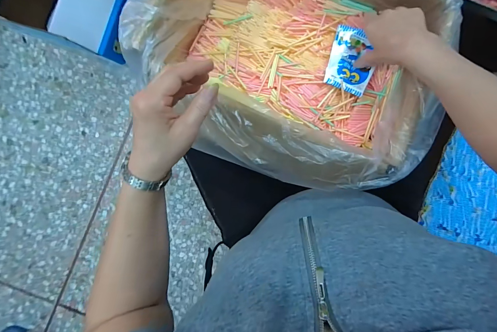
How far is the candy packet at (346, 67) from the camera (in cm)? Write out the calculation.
Edges: (360, 28), (344, 90)
Actual span ≈ 11.5 cm
Span in the image = √((360 − 344)² + (90 − 28)²) = 64 px
Focal length ≈ 260 px
Distance from the camera = focal length × actual span ÷ span in the image = 260 × 11.5 ÷ 64 = 46.7 cm
